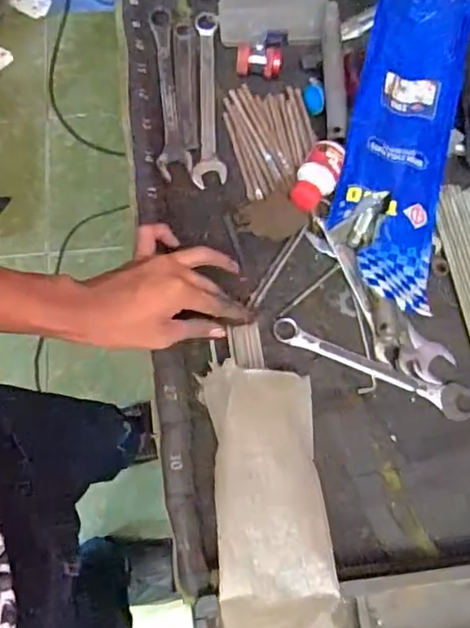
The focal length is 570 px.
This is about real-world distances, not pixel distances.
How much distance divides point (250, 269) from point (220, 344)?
0.266 ft

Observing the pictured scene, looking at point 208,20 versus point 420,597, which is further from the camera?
point 208,20

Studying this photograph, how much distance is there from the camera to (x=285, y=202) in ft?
1.874

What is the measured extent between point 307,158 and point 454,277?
18.8cm

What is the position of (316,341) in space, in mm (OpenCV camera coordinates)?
(79, 27, 555)

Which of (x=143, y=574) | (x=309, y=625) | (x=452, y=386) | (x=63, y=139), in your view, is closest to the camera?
(x=309, y=625)

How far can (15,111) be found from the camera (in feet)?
4.920

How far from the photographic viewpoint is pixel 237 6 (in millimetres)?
651

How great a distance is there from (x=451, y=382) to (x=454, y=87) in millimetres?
300

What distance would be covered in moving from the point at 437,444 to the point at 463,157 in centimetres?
30.3

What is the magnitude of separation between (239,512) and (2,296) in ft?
0.802

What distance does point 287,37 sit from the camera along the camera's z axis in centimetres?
63.9

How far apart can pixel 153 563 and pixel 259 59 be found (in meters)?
0.939

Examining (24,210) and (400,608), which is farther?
(24,210)

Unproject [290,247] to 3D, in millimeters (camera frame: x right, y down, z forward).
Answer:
(56, -67, 578)

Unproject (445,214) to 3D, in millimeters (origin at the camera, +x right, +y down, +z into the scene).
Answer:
(212, -100, 575)

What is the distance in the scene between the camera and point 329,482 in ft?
1.662

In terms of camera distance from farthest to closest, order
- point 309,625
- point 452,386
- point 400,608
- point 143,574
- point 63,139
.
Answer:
point 63,139 > point 143,574 > point 452,386 > point 400,608 > point 309,625

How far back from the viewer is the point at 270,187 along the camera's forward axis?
58.5cm

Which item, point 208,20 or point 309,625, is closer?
point 309,625

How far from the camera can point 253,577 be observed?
16.79 inches

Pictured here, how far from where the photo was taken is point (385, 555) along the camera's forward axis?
486mm

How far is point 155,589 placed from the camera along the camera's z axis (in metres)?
1.108
